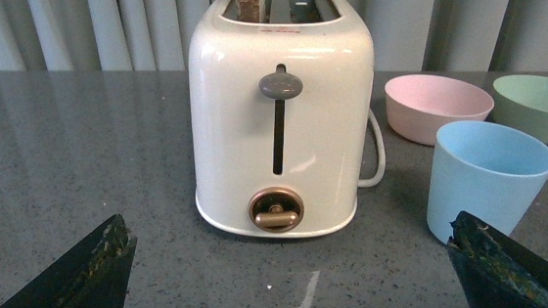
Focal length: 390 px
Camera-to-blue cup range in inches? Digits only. 12.1
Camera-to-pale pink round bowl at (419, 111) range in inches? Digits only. 15.9
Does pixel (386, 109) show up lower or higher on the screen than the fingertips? higher
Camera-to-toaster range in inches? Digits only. 8.1
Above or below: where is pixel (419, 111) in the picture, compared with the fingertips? above
